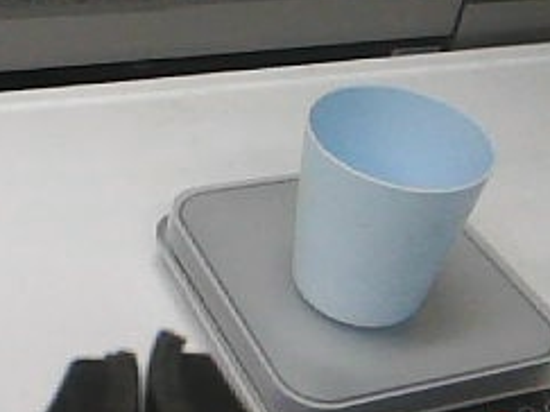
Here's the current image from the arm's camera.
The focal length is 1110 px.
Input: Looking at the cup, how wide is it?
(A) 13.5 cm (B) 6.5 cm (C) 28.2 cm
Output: (B)
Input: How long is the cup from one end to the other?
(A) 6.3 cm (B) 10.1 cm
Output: (B)
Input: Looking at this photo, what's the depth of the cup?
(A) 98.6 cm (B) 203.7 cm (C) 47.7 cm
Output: (C)
